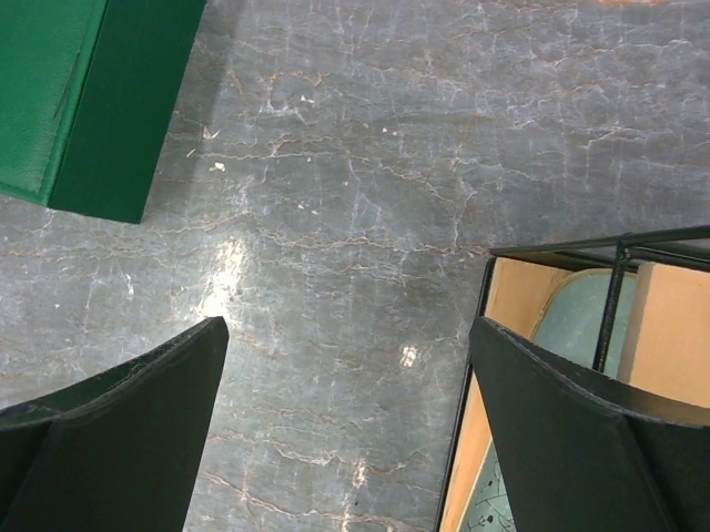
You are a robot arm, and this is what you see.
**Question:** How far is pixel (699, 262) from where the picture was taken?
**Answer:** Approx. 13.1cm.

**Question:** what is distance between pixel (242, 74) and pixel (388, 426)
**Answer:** Approx. 26.4cm.

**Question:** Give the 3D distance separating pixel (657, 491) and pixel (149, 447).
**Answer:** Approx. 9.3cm.

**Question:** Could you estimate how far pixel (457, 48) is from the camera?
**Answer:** Approx. 29.2cm.

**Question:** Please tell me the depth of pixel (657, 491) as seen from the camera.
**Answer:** Approx. 6.1cm.

